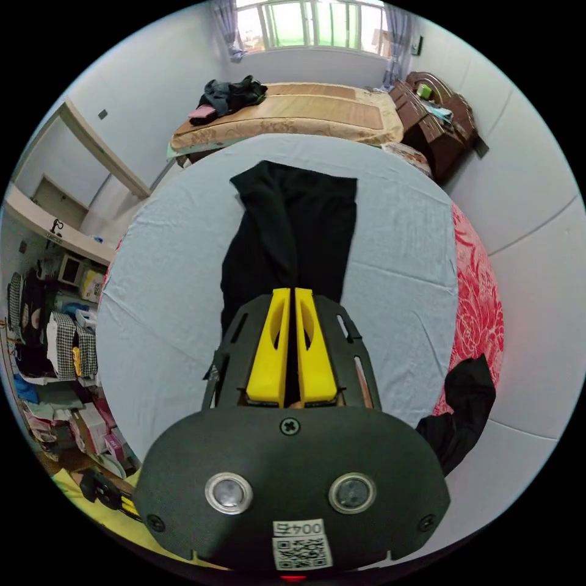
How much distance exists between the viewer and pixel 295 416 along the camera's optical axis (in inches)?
1.88

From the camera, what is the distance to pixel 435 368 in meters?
0.21

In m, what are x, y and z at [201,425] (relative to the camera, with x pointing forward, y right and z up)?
(0.043, -0.031, -0.043)

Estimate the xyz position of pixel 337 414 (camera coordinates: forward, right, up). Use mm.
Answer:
(48, 15, -39)

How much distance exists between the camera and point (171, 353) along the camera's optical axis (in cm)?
23.7

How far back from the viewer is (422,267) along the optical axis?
9.04 inches

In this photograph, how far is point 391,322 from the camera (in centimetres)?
22.1

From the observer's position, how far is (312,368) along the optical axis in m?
0.07

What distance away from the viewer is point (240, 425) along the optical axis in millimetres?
44

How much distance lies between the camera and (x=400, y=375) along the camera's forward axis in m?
0.20

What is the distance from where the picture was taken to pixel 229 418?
0.05m

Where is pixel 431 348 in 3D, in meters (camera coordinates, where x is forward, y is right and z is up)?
(0.207, 0.215, -0.080)
